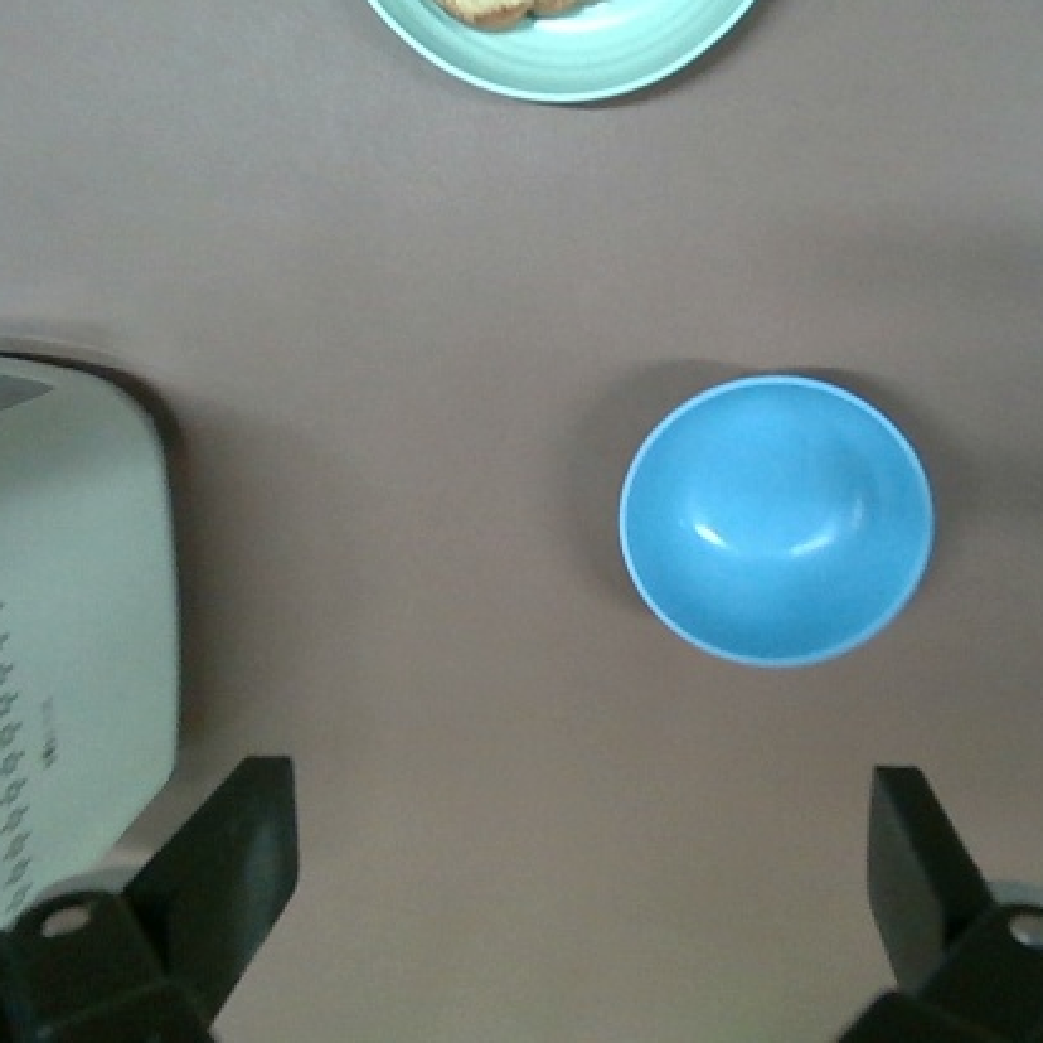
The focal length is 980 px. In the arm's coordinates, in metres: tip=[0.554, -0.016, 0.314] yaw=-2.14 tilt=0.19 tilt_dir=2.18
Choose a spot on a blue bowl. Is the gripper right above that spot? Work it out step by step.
Blue bowl: at (774, 500)
Spot straight below the gripper: (665, 429)
Offset right in the picture ≈ 0.050 m
Offset up in the picture ≈ -0.043 m
Picture right, in the arm's axes = (cos(yaw), sin(yaw)) = (cos(-2.14), sin(-2.14)) = (-0.539, -0.842)
Picture up, in the arm's axes = (-sin(yaw), cos(yaw)) = (0.842, -0.539)
Move = offset right × picture right + offset up × picture up = 0.050 × (-0.539, -0.842) + (-0.043) × (0.842, -0.539) = (-0.063, -0.019) m
New position = tip + move = (0.554, -0.016) + (-0.063, -0.019) = (0.491, -0.035) m
Distance to move = √((-0.063)² + (-0.019)²) = 0.066 m
Lined up (within 0.02 m)? 0.066 ≥ 0.02, so no
